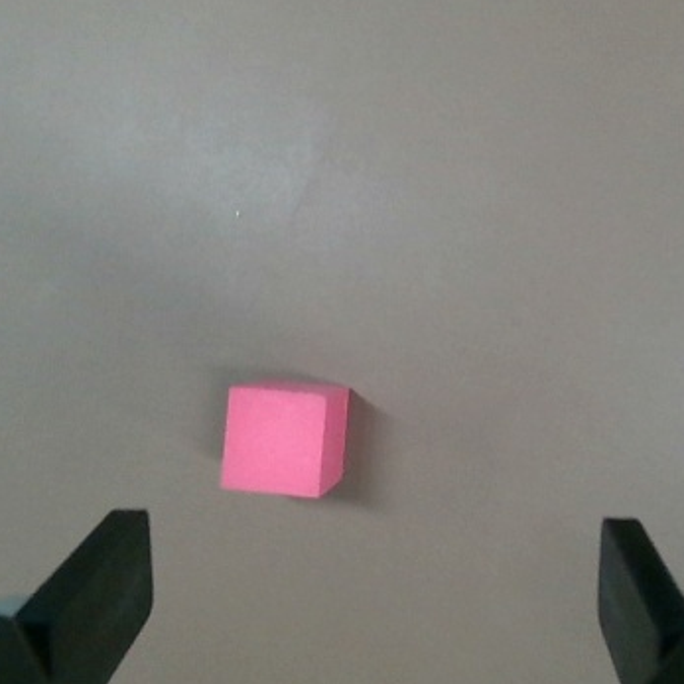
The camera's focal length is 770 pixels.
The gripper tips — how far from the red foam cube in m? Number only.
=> 0.287
